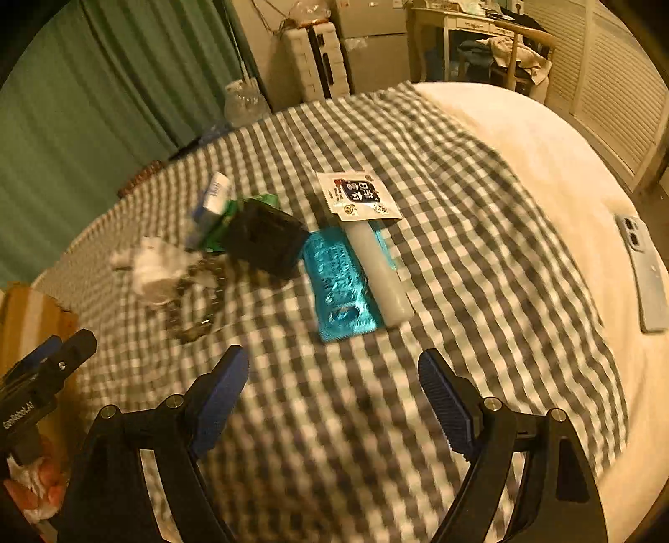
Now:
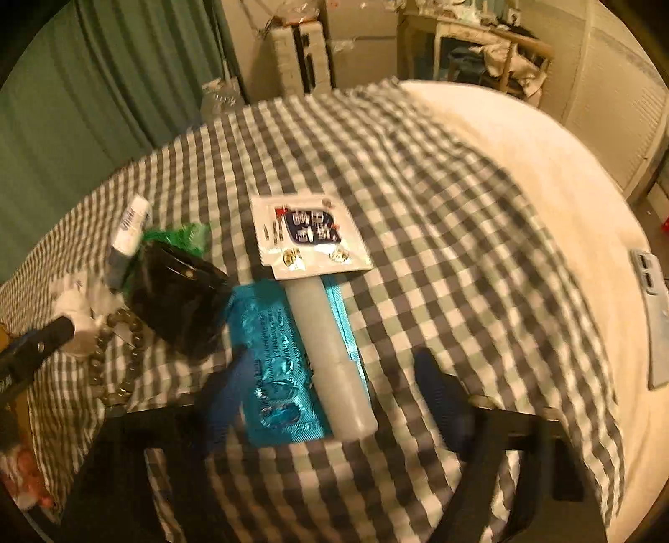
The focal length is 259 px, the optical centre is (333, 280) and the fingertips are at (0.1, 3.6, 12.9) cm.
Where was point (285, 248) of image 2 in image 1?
[345, 204]
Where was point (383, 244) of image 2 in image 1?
[408, 203]
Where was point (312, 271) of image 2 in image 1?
[364, 217]
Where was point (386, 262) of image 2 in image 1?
[411, 214]
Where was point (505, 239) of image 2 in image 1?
[496, 200]
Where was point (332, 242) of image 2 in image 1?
[375, 201]
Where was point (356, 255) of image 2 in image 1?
[391, 209]
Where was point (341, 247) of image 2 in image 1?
[381, 204]
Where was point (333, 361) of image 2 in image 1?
[381, 271]
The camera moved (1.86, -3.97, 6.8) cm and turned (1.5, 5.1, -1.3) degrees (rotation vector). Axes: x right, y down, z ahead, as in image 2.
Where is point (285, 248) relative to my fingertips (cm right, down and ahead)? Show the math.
Same point in image 1: (345, 204)
Lens distortion: small
With the camera's turn undone = (345, 204) rotated by (-1.5, -5.1, 1.3) degrees = (324, 211)
Shift in x = 324 − 285 = 39 px
Pixels from centre = 324 − 333 = -9 px
Depth = (focal length × move right − pixels from centre × move ahead) / shift = (259 × 1.86 − (-9) × 6.8) / 39 = (481.74 − (-61.2)) / 39 = 542.94 / 39 = 13.9 cm
Right of the camera = (x − centre x) × depth / focal length = (285 − 333) × 13.9 / 259 = -2.6 cm
Down from the camera = (y − centre y) × depth / focal length = (248 − 280) × 13.9 / 259 = -1.7 cm
From the fingertips = (right, down, depth) − fingertips = (-2.6, -1.7, 13.9) − (0.1, 3.6, 12.9) = (-2.7, -5.3, 1.0) cm
If I closed now, would that point be between the fingertips? no
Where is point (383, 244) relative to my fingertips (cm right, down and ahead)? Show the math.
Same point in image 1: (408, 203)
Lens distortion: too large to triangulate
Estimated depth ≈ 15.7 cm
Right of the camera = (x − centre x) × depth / focal length = (383 − 333) × 15.7 / 259 = 3.0 cm
Down from the camera = (y − centre y) × depth / focal length = (244 − 280) × 15.7 / 259 = -2.2 cm
From the fingertips = (right, down, depth) − fingertips = (3.0, -2.2, 15.7) − (0.1, 3.6, 12.9) = (2.9, -5.8, 2.8) cm
If I closed now, would that point be between the fingertips? no
